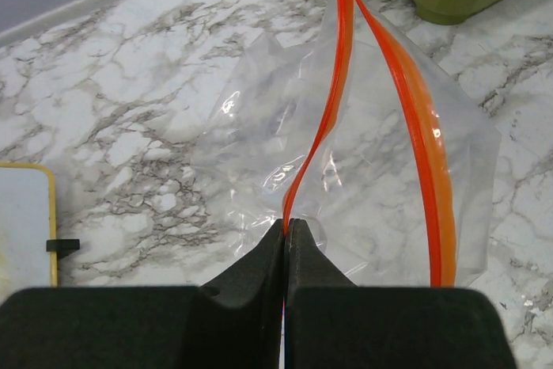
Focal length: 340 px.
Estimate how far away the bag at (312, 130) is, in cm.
42.3
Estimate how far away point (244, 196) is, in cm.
41.1
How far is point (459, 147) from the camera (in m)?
0.410
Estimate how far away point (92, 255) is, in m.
0.402
